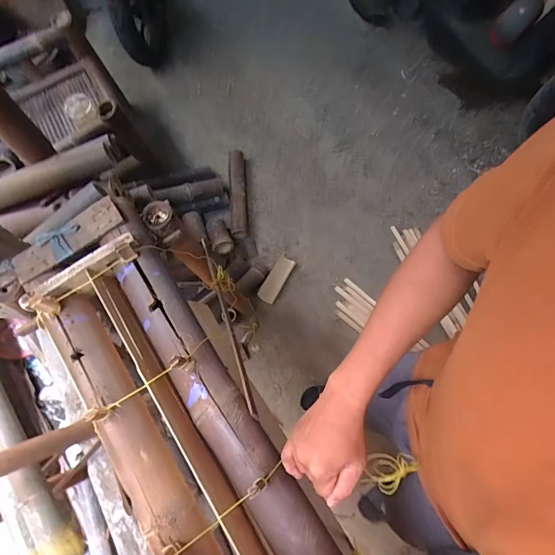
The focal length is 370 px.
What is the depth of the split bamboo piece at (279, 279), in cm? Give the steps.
Endpoints: (288, 258), (263, 301)
Actual size ≈ 20.9 cm
Apparent size = sqrt((288 - 263)^2 + (301 - 258)^2) = 50 px
Depth = focal length * actual size / apparent size = 370 * 20.9 / 50 = 154.7 cm
